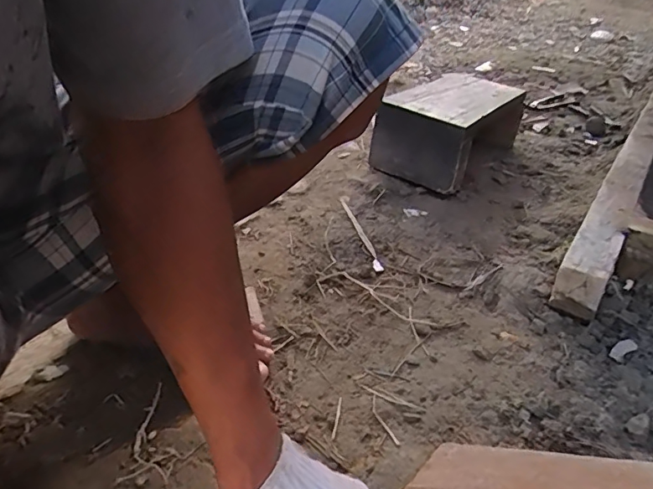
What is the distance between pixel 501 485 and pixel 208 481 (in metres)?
0.273

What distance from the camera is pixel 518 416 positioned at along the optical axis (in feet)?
1.858

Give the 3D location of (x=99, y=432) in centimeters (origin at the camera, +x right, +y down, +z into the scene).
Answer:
(-23.6, 19.7, 53.1)

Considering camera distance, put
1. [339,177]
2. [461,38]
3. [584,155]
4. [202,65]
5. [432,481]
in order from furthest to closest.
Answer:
[461,38]
[584,155]
[339,177]
[432,481]
[202,65]

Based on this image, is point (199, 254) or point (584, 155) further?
point (584, 155)

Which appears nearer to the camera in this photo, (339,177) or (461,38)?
(339,177)

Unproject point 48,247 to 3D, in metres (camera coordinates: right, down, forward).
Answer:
(-0.216, 0.002, 0.399)

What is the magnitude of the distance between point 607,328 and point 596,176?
1.757 ft

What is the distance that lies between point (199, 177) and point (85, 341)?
15.81 inches

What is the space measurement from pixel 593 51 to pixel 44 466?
2306 millimetres

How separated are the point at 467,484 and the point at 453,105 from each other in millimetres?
742

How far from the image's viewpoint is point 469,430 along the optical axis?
21.88 inches

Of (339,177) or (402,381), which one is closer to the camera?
(402,381)

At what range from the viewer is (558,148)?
3.921 feet

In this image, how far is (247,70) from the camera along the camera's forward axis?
1.167 ft

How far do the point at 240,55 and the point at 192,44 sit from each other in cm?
3.7

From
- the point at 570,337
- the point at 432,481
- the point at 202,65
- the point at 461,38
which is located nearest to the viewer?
the point at 202,65

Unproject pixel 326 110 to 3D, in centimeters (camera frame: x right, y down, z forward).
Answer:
(0.0, -10.3, 37.9)

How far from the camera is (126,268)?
334 mm

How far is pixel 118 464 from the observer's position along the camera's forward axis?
0.493m

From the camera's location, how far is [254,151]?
1.313ft

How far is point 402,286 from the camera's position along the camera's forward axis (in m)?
0.754

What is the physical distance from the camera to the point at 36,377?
582 mm
